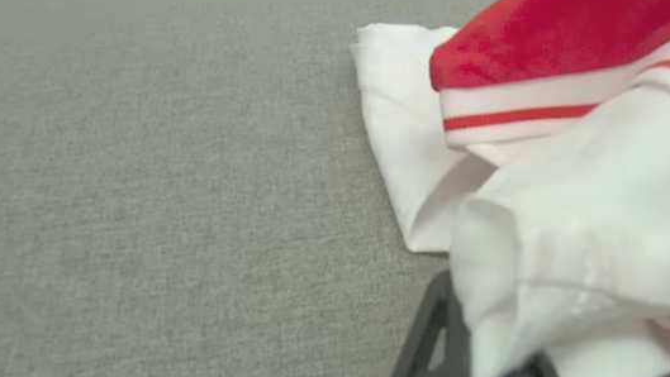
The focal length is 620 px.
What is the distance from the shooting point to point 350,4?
338 millimetres

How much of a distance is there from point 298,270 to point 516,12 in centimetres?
9.6

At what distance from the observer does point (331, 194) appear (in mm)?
213

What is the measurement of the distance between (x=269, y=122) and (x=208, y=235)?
6.1cm

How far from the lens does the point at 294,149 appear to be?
233 mm

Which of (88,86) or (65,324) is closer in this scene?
(65,324)

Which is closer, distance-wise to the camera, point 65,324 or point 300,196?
point 65,324

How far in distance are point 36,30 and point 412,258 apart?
0.237m

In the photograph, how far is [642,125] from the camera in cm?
10.5

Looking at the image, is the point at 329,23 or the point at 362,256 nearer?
the point at 362,256

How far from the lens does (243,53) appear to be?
0.297 metres

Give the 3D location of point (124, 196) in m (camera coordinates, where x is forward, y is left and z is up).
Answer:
(0.222, 0.066, -0.004)

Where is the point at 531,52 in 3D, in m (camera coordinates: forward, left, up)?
(0.141, -0.045, 0.032)

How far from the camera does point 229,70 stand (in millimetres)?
284

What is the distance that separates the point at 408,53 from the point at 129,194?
0.108 m

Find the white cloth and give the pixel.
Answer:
[568,266]

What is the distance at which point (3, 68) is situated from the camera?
302 mm

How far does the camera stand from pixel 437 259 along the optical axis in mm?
185
